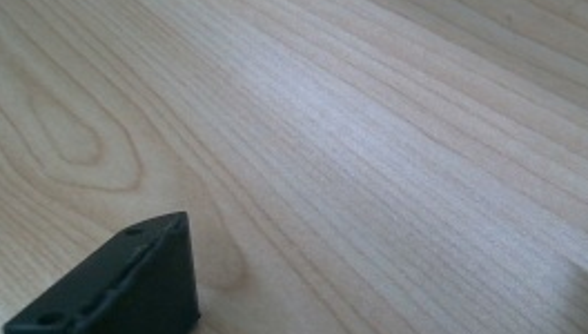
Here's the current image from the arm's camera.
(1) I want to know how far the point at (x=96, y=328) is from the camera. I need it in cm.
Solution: Maybe 6.0 cm.
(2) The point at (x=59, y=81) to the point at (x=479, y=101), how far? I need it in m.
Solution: Roughly 0.108 m in a straight line.
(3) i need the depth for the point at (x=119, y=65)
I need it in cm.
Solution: Roughly 13.6 cm.
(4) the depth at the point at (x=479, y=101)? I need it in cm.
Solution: That's 11.6 cm.
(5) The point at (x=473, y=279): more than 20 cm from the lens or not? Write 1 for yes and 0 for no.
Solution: 0
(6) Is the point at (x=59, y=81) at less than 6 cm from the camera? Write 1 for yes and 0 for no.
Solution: 0
